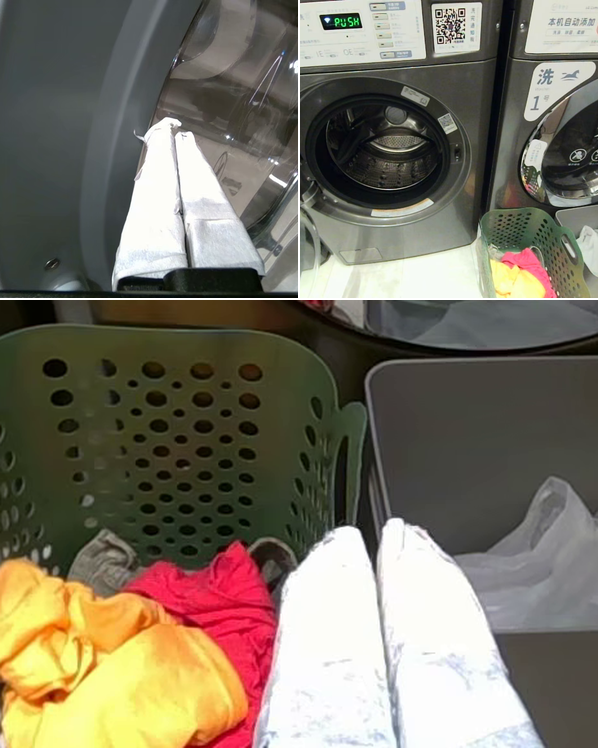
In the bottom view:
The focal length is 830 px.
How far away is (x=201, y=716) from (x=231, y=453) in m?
0.247

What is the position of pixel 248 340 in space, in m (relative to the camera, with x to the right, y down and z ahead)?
(-0.039, -0.142, 0.665)

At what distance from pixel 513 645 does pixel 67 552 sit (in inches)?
17.55

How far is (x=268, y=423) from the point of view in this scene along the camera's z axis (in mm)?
722

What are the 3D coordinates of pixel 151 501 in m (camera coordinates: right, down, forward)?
(-0.139, -0.020, 0.799)

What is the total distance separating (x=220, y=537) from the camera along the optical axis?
0.838m

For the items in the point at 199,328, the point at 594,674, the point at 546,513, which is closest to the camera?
the point at 594,674

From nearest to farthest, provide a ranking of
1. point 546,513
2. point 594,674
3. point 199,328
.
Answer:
point 594,674, point 199,328, point 546,513

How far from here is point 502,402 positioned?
0.707 metres

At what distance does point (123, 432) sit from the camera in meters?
0.734

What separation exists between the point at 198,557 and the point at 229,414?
189 mm

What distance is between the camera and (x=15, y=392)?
0.671 meters

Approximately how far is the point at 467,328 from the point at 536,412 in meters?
0.110

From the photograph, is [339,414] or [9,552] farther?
[9,552]

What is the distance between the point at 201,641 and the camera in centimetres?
66.9

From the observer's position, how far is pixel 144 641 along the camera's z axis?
648 mm

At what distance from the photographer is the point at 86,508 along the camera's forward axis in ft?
2.592

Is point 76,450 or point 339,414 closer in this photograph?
point 339,414

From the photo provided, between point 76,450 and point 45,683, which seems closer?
point 45,683

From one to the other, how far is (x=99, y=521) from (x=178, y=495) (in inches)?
3.24

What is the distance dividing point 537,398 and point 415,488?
13.4cm

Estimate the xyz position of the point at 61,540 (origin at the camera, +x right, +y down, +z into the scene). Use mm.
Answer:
(-221, 16, 786)

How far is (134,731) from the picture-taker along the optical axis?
0.597 meters
